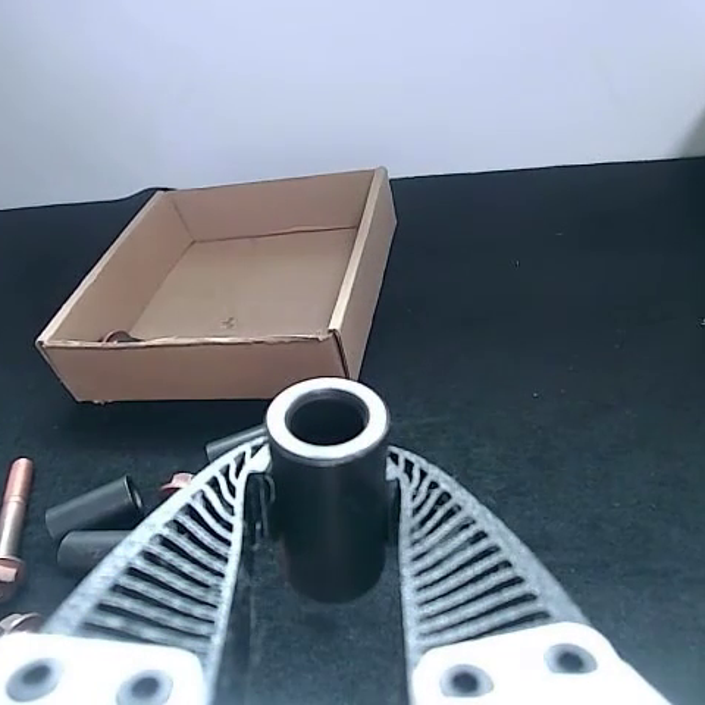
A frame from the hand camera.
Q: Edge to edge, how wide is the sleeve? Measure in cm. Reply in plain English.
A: About 2.0cm, judging by the image.
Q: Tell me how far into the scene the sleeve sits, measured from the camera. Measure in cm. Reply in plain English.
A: Maybe 10.9cm.
